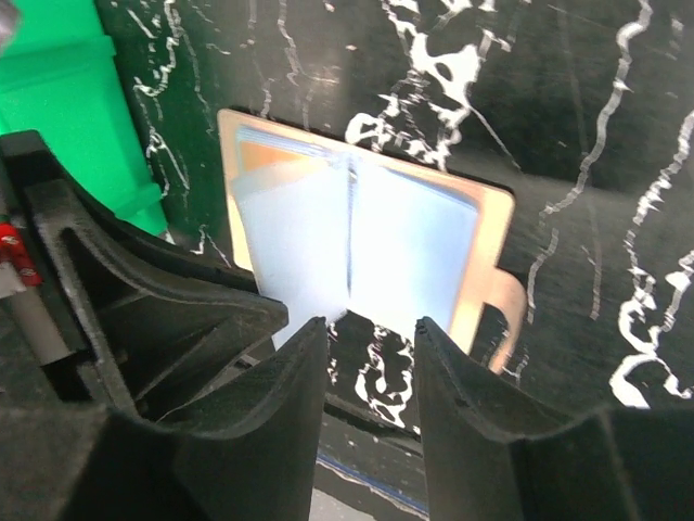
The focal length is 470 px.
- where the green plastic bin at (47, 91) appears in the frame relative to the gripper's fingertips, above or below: Above
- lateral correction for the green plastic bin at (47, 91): Left 16.3 cm
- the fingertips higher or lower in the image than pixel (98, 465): Higher
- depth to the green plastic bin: 23.6 cm
